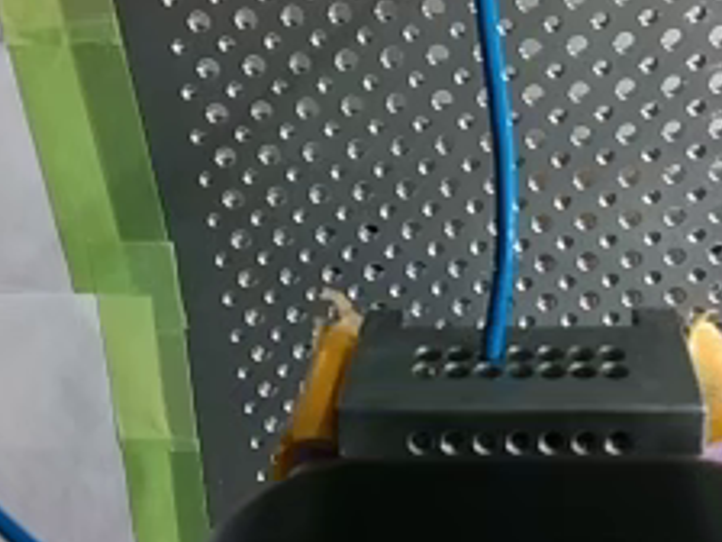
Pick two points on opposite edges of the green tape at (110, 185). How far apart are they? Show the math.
Physical size ≈ 4.7 cm
Opposite edges: (52, 199), (150, 177)
Size in pixels = √((150 − 52)² + (199 − 177)²) = 100 px
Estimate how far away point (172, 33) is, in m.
0.415
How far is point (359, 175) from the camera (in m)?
0.436
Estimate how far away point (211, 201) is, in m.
0.443
